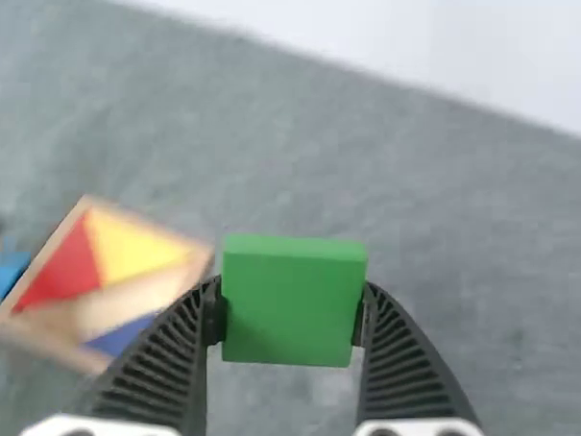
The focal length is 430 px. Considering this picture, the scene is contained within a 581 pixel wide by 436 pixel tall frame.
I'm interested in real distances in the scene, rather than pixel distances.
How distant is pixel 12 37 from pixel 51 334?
1.040 ft

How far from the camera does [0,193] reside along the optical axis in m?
0.37

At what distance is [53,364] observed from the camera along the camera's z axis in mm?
322

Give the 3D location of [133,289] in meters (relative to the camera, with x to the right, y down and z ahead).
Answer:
(-0.124, 0.057, 0.348)

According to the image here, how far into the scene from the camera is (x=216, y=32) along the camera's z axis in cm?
48.7

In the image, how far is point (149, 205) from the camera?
384 millimetres

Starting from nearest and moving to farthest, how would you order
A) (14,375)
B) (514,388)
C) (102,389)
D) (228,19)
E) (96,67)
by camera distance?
(102,389) → (14,375) → (514,388) → (96,67) → (228,19)

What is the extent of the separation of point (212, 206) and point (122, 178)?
85mm

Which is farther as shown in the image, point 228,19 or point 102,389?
point 228,19

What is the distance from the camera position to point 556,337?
37.2 centimetres

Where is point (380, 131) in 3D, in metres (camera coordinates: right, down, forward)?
(0.094, -0.091, 0.451)

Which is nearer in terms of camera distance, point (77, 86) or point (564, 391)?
point (564, 391)

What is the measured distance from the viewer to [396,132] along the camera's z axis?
0.45m

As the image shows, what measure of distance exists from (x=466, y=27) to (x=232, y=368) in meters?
0.38

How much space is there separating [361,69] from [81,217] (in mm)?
327

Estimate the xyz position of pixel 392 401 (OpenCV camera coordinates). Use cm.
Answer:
(2.0, 3.6, 8.3)

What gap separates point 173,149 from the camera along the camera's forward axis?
1.355 feet

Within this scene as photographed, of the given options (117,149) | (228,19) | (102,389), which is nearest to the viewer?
(102,389)

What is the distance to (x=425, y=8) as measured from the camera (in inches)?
16.40

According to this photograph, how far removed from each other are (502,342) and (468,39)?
291 mm

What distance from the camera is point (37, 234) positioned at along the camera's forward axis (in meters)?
0.36

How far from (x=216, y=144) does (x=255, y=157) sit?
0.132 feet

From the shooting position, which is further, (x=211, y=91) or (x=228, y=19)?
(x=228, y=19)
